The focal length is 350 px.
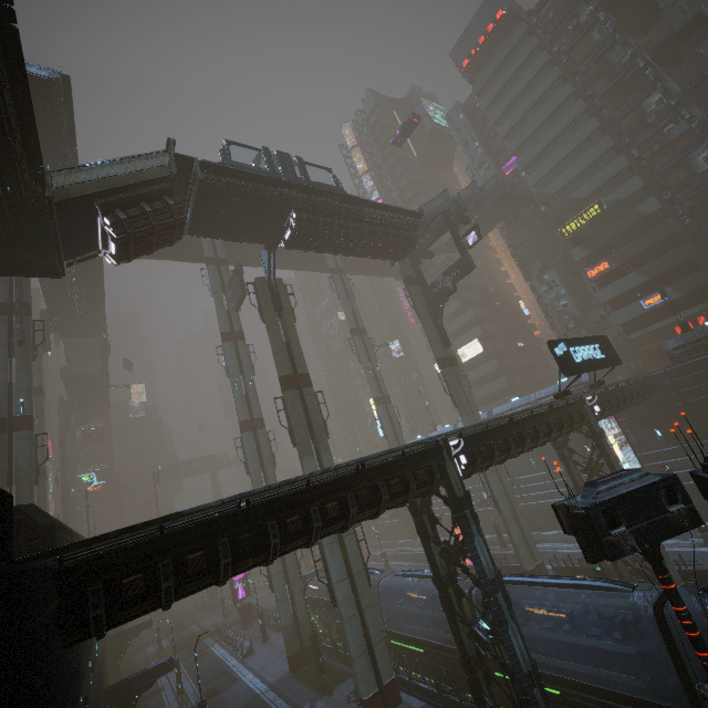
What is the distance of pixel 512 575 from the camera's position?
55.3 ft

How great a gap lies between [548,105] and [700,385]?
37618 mm

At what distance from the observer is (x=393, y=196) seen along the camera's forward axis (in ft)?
232

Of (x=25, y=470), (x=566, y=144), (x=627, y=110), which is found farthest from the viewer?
(x=566, y=144)

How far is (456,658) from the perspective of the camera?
18281mm

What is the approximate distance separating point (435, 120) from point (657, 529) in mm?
78852

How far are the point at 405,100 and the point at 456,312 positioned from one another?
1808 inches

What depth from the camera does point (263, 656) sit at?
30.6m

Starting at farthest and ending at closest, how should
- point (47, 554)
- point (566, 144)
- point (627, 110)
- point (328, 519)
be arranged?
point (566, 144) → point (627, 110) → point (328, 519) → point (47, 554)

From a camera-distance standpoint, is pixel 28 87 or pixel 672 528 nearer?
pixel 672 528

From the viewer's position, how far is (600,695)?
12883 mm

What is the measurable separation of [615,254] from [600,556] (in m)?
42.2

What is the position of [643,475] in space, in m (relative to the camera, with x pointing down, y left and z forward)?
(3.09, -7.37, 9.02)

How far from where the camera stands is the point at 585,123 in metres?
41.6

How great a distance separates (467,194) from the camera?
1532 inches

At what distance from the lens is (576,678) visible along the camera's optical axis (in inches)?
535

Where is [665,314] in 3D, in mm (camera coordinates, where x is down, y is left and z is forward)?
(-4094, -32466, 36906)

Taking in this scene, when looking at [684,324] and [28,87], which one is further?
[684,324]

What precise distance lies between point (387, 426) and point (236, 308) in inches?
806

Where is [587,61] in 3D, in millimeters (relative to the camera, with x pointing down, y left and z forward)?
(-34406, -27512, 41625)

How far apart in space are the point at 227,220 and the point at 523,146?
4384 cm

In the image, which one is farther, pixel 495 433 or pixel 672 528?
pixel 495 433

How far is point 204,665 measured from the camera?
3306cm
